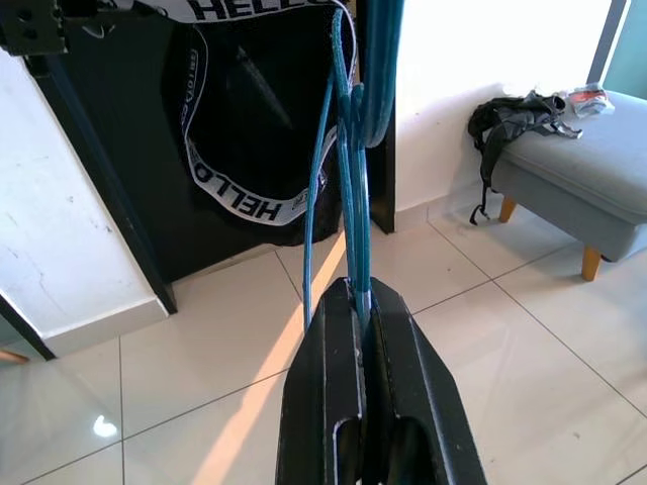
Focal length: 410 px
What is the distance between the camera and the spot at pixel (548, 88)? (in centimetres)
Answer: 126.0 centimetres.
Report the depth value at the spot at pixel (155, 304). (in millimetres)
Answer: 1174 millimetres.
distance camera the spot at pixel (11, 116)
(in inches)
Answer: 32.4 inches.
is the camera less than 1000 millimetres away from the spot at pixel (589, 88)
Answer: No.
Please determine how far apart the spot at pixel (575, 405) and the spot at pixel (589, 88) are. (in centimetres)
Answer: 94.1 centimetres.
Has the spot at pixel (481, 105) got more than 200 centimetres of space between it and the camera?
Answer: No.
